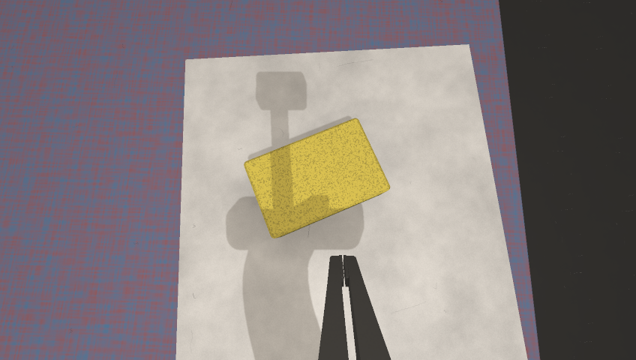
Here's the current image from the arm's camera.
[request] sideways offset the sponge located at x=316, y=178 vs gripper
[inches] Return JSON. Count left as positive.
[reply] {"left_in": 0.6}
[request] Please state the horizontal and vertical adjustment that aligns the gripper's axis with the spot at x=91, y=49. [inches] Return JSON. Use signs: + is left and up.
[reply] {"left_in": 10.2, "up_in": 4.0}
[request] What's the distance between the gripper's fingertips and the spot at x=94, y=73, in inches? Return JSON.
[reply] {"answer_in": 13.0}
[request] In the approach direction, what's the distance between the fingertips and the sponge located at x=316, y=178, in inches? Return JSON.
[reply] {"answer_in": 4.1}
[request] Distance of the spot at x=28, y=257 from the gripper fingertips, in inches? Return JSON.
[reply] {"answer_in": 12.1}
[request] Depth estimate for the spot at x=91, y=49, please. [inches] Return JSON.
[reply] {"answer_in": 11.3}
